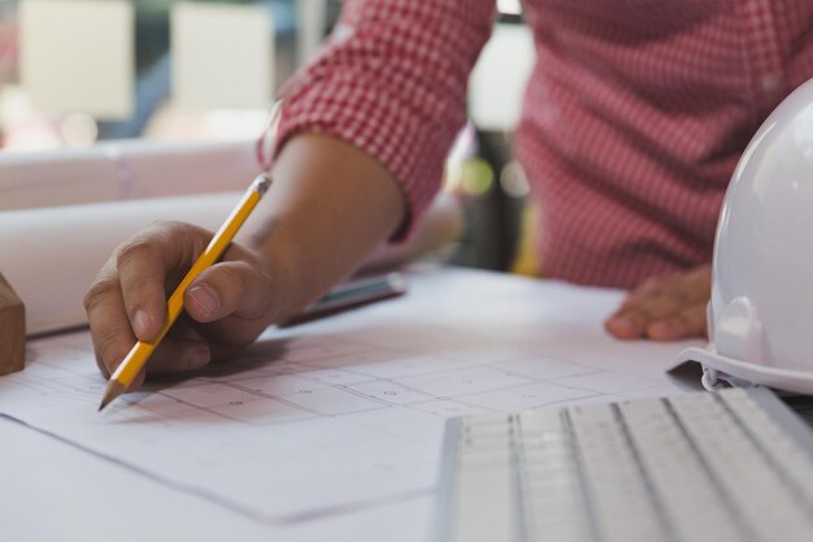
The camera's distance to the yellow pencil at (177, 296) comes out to 0.95 m.
